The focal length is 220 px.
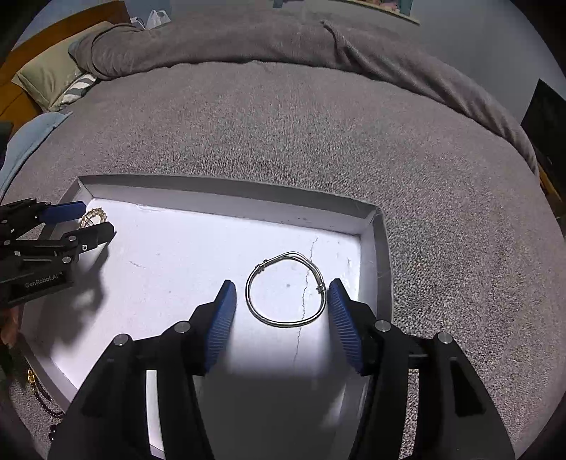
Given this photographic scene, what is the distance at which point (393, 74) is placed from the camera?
1.165ft

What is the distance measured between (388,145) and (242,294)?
0.232 meters

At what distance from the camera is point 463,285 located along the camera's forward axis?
127mm

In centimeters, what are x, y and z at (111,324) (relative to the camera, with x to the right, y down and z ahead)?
(-12.4, 6.7, 11.3)

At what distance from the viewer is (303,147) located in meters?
0.215

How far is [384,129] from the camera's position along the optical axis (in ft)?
0.810

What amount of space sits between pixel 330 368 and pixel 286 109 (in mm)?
293

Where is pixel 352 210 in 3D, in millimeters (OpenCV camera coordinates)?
(44, -13, 128)

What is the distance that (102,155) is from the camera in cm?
22.1

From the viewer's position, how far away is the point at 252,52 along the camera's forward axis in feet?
1.305

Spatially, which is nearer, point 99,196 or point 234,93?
point 99,196

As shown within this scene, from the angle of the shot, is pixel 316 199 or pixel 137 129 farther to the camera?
pixel 137 129

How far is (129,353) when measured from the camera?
5.4 centimetres

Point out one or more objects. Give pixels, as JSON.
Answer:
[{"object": "silver wire bangle", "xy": [286, 288]}]

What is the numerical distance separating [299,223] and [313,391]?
107mm

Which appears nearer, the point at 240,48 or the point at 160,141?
the point at 160,141

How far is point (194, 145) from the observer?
21.7 cm

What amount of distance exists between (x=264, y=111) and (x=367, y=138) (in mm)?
137
